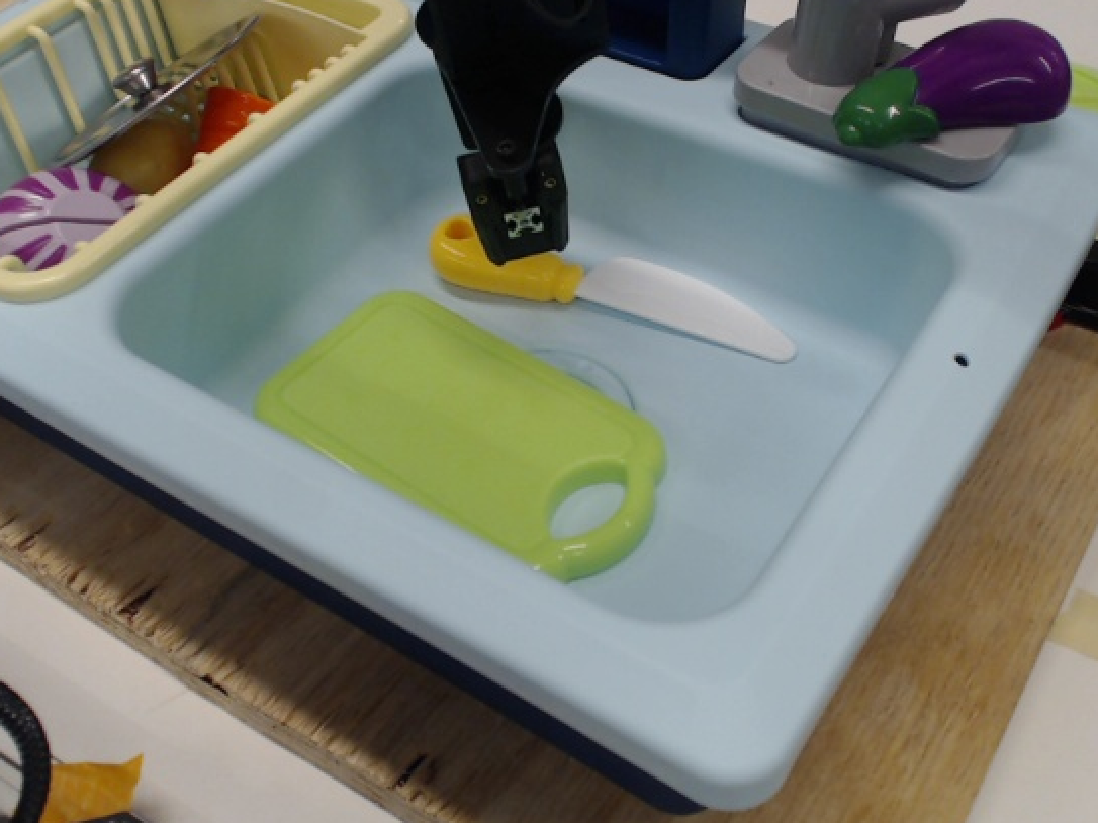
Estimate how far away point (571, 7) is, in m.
0.33
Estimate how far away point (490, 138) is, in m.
0.33
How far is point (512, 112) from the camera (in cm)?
33.4
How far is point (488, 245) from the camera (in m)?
0.37
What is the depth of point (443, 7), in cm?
31.9
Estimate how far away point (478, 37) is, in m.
0.33
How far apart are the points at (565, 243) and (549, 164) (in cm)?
4.2
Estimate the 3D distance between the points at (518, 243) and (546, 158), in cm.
4.4
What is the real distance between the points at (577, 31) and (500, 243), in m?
0.07
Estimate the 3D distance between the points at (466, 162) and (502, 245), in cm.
4.1
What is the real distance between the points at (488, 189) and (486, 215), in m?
0.01
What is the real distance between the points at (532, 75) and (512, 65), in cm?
0.7
